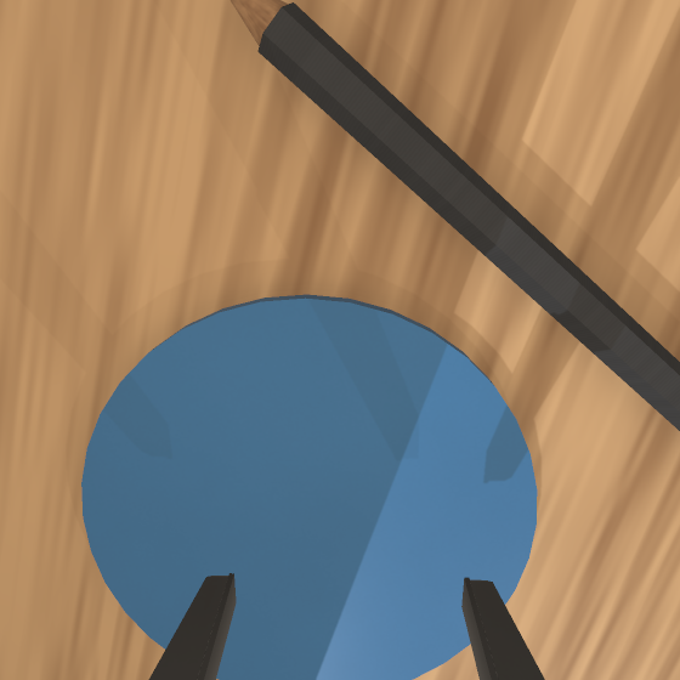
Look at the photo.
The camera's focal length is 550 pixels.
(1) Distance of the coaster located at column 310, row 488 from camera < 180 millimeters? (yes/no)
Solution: Yes.
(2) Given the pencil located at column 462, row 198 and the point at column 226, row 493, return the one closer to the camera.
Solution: pencil located at column 462, row 198
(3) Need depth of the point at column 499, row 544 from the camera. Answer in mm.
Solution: 126
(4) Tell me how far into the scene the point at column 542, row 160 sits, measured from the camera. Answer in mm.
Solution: 107
